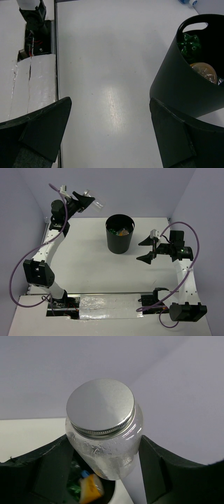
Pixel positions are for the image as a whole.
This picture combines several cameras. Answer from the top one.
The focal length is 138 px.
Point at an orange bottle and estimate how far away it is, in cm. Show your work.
Pixel: (203, 71)
Endpoints: (194, 63), (216, 77)
Span in the image = sqrt((216 - 194)^2 + (77 - 63)^2) = 26 px
Real span: about 5.2 cm
Distance from the camera = focal length * real span / span in the image = 138 * 5.2 / 26 = 27.6 cm
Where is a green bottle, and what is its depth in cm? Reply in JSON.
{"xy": [189, 43], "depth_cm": 31.2}
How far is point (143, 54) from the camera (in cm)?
56.0
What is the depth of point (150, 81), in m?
0.503
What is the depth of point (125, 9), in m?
0.692
